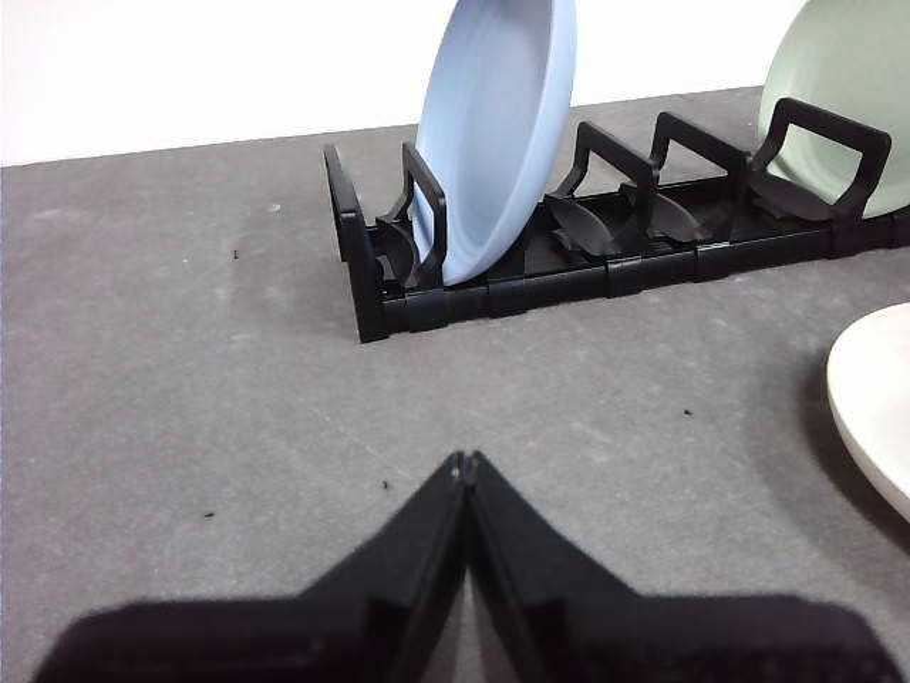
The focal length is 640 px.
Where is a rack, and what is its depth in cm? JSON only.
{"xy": [627, 241], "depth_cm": 39.9}
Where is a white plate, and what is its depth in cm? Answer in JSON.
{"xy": [494, 117], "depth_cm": 40.2}
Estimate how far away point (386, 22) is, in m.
0.663
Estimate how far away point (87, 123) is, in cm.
64.0
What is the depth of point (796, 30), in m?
0.500
